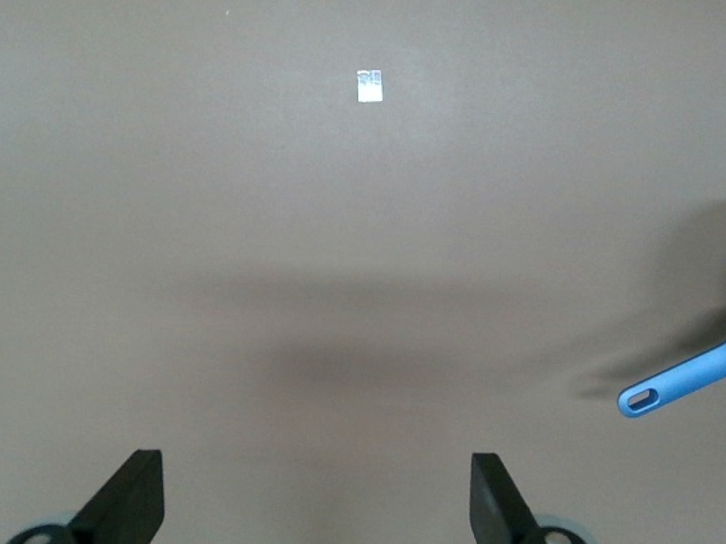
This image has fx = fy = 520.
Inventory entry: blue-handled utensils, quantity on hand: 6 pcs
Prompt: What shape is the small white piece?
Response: Roughly rectangular

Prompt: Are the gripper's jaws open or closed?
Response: Open

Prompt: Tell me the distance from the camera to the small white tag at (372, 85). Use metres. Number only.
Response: 0.53

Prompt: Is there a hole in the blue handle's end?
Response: Yes, there is a hole near the end of the blue handle.

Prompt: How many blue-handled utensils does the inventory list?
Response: The inventory lists 6 pcs on hand.

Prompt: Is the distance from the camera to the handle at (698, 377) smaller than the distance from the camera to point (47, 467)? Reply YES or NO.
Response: YES

